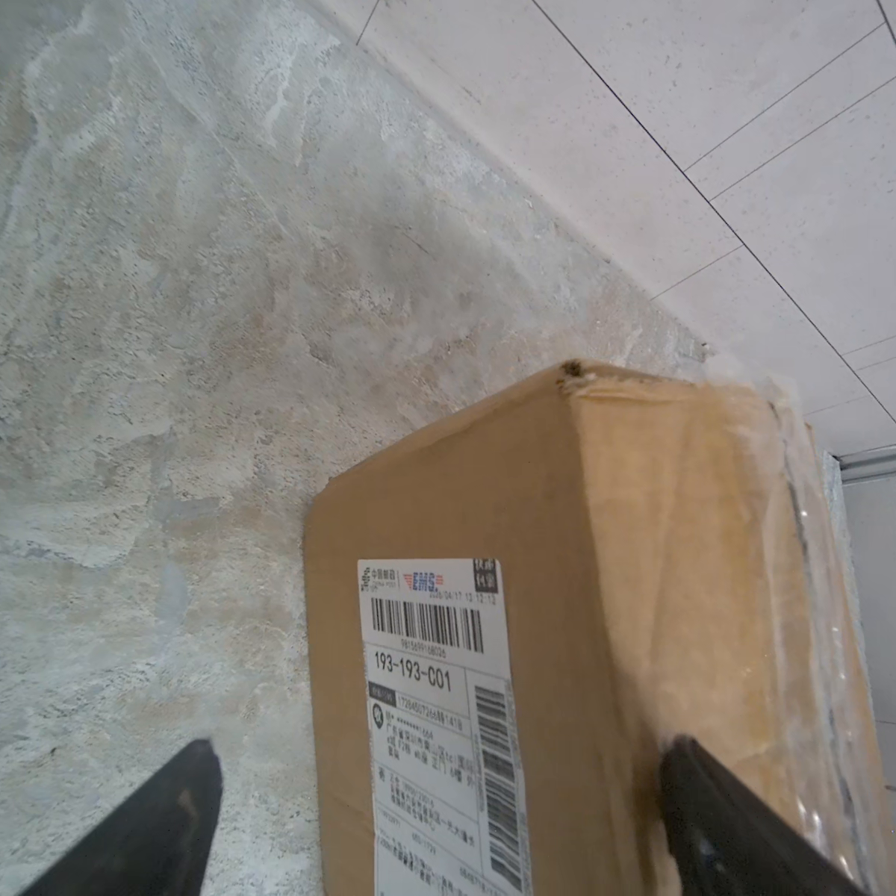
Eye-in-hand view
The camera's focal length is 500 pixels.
Are the gripper's fingertips right or left of the box seen at x=574, y=570 from this viewpoint?
A) right B) left
B)
Is the white label seen at x=449, y=797 within 30 millimeters of the gripper fingertips along a straight line?
A) Yes B) No
B)
Judging by the image, which way, down or up, should the white label seen at x=449, y=797 go to reach the box seen at x=574, y=570?
A) down B) up
B)
